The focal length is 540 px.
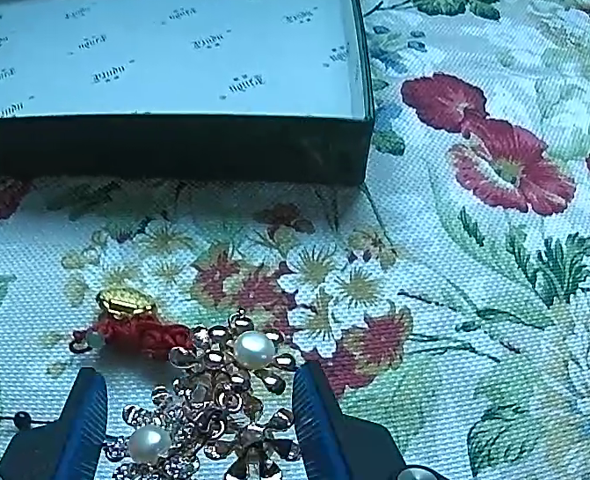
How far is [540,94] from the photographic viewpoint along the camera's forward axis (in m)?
0.276

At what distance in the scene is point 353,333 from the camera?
0.185 metres

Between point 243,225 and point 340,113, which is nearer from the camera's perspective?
point 243,225

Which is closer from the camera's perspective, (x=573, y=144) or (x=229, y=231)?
(x=229, y=231)

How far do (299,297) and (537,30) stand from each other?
26.9 centimetres

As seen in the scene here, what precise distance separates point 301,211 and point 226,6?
0.179 meters

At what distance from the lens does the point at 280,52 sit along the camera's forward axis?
0.288 meters

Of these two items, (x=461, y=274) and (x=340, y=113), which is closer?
(x=461, y=274)

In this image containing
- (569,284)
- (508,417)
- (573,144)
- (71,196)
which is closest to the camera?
(508,417)

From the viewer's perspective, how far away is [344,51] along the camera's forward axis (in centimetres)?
28.9

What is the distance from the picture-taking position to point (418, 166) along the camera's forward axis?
23.6 cm

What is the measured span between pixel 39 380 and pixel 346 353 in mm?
107

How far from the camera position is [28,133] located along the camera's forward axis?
0.205 metres

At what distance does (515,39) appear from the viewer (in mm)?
314

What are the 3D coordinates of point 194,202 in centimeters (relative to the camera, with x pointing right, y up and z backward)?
(-4.1, 1.6, -22.1)

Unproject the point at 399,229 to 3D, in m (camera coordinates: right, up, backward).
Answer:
(0.042, 0.004, -0.214)

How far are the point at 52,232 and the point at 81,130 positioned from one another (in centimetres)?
4.5

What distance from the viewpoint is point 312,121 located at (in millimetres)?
199

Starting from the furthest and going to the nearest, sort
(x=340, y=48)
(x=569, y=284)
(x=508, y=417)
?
1. (x=340, y=48)
2. (x=569, y=284)
3. (x=508, y=417)

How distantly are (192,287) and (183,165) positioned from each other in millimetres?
57

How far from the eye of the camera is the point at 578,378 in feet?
0.572

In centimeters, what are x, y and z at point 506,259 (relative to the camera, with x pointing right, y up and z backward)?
(8.6, -0.7, -20.6)

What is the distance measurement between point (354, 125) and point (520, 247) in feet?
0.278
